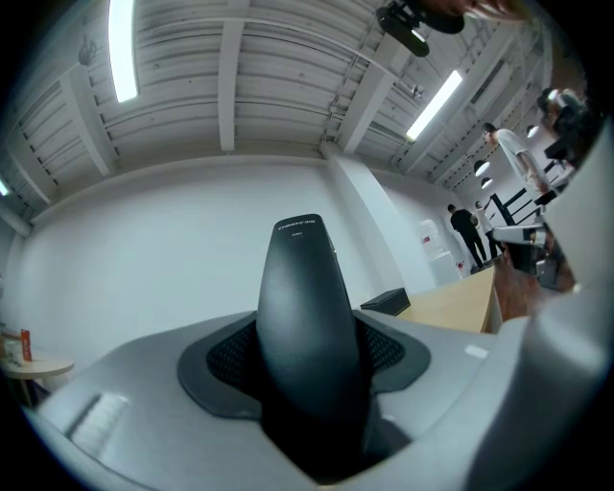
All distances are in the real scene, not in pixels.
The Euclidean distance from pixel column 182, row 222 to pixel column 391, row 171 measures three hundred forty-one centimetres.
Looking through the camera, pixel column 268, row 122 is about one hundred forty-six centimetres away.
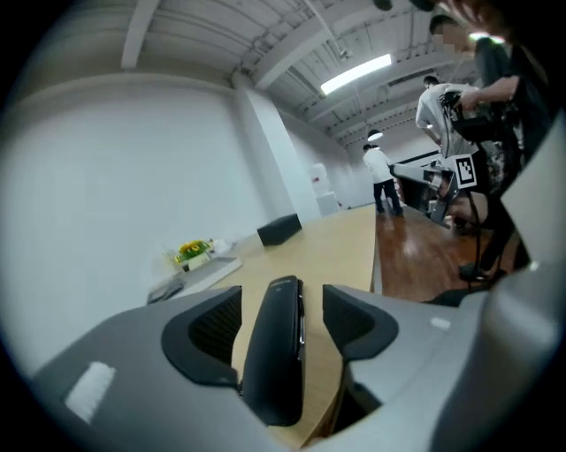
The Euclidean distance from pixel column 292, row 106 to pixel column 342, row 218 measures three hundred nine centimetres.
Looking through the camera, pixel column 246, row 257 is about fifty-nine centimetres away.
